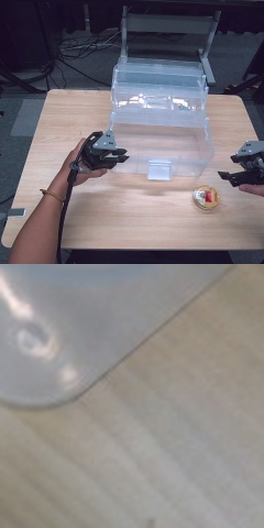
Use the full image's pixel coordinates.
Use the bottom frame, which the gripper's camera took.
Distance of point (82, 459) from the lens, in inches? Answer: 8.0 inches
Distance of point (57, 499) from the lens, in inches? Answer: 7.7 inches
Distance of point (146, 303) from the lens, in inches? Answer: 9.1 inches
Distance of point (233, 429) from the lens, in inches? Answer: 8.7 inches
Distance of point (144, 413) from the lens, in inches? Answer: 8.4 inches
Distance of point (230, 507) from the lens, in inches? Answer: 8.3 inches
